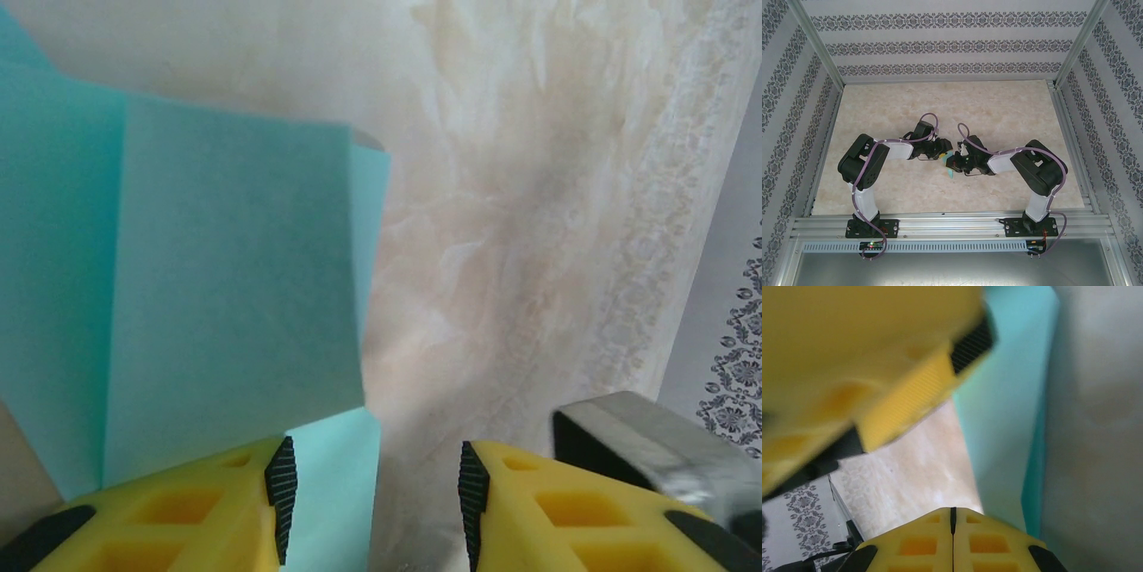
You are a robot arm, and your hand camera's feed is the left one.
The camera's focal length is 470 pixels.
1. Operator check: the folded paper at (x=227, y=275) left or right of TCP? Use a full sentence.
Relative to my fingers, the folded paper at (x=227, y=275) is on my left.
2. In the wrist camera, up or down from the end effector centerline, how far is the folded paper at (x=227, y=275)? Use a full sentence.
Viewed through the wrist-mounted camera, the folded paper at (x=227, y=275) is displaced vertically from the gripper's boresight by 4.1 centimetres up.
